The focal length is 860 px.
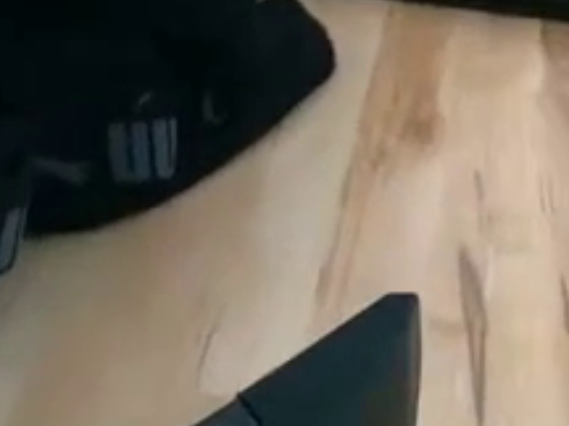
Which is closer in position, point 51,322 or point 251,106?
point 51,322

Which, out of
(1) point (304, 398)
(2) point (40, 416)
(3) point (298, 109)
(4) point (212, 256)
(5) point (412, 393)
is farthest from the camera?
(3) point (298, 109)

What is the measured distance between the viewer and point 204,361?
33.3 centimetres

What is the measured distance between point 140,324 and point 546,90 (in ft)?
0.86

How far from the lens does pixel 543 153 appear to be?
427mm

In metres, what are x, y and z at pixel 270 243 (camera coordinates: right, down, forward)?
(-0.004, 0.013, 0.379)

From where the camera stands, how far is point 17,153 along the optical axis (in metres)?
0.35

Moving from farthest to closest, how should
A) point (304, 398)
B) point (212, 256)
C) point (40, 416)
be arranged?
point (212, 256) → point (40, 416) → point (304, 398)

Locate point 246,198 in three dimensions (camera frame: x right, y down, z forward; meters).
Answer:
(-0.015, -0.007, 0.403)

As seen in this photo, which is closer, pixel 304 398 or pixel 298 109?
pixel 304 398

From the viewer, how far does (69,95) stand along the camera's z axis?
35.5 cm

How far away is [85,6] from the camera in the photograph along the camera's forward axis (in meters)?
0.34

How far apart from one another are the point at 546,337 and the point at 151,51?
0.651 feet

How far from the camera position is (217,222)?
390 millimetres

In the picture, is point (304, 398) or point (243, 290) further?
point (243, 290)

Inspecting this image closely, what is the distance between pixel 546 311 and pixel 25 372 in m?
0.20

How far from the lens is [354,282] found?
0.36m

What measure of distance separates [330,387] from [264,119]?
1.186 feet

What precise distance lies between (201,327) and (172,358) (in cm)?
1.8

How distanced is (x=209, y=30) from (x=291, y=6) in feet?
0.45

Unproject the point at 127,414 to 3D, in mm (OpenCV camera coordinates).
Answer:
(-51, 69, 316)

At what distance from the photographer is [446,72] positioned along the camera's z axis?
0.48 meters

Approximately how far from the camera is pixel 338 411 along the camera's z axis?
7.3cm
